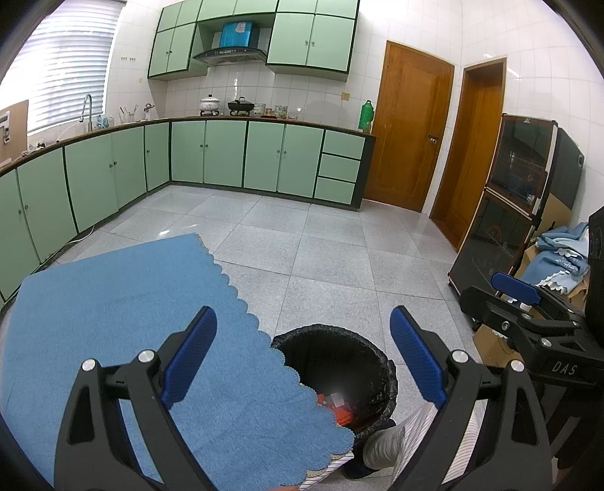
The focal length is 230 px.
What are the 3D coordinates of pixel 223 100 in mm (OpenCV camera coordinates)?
(-966, -1764, 2249)

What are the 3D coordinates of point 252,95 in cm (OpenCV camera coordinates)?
(-59.5, -175.5, 221.1)

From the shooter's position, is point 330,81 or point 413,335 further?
point 330,81

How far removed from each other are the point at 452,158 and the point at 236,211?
8.016ft

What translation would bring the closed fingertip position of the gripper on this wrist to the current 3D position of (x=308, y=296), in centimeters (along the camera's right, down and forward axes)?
(2.0, 21.1, 101.8)

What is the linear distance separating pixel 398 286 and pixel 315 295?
0.541 meters

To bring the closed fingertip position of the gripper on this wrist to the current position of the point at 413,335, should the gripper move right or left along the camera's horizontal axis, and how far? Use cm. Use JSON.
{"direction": "right", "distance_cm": 4.6}

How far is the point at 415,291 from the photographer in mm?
1299

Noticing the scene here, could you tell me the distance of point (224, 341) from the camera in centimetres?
30.0

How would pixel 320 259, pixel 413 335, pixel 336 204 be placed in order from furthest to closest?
pixel 336 204
pixel 320 259
pixel 413 335

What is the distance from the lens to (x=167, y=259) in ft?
1.412

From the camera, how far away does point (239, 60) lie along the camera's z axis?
1910 mm

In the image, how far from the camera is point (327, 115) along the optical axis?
2.276m

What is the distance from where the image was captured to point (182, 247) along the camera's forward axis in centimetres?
47.2

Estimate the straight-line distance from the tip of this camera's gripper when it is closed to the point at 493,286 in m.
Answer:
0.195

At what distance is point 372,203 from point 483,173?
1367 millimetres

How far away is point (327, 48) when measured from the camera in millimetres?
1550

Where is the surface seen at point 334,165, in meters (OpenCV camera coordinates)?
(0.282, -0.765, 2.048)

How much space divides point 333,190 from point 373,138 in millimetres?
644

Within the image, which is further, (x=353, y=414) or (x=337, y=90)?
(x=337, y=90)

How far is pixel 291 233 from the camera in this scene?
169.1 centimetres

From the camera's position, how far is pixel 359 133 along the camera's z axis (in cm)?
186.9

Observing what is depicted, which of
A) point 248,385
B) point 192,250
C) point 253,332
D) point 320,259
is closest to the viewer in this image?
point 248,385

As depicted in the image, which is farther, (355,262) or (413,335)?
(355,262)

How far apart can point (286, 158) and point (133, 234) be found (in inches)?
58.66

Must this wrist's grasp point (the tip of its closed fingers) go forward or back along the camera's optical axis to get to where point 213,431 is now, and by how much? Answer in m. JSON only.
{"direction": "forward", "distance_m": 0.055}

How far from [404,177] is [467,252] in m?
1.578
